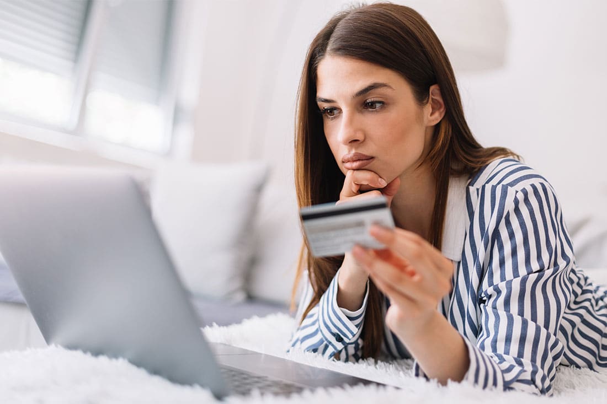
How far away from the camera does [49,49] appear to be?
2.65 meters

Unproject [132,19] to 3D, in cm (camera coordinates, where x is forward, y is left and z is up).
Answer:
(294, 93, 100)

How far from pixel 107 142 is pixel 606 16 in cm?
229

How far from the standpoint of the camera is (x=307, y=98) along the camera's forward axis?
1127 millimetres

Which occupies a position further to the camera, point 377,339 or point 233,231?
point 233,231

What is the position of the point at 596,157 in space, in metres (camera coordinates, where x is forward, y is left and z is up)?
(1.59, -0.86, 0.13)

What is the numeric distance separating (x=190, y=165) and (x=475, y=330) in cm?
143

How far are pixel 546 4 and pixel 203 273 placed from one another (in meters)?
1.46

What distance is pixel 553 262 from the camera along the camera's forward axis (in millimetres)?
815

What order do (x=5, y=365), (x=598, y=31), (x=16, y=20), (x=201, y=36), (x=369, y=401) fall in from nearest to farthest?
(x=369, y=401), (x=5, y=365), (x=598, y=31), (x=16, y=20), (x=201, y=36)

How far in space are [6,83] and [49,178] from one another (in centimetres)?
221

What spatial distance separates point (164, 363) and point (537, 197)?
63cm

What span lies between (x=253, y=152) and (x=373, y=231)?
258 cm

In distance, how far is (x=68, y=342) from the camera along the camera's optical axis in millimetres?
699

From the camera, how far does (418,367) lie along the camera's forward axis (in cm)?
70

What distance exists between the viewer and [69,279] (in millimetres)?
617

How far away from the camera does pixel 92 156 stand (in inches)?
96.0

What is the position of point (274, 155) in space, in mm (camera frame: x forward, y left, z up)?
(2863, 154, 249)

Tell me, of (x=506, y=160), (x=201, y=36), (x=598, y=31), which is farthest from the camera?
(x=201, y=36)

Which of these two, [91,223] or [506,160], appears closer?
[91,223]

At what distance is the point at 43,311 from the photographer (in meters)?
0.70

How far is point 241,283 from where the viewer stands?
1.84 meters

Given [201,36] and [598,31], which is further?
[201,36]
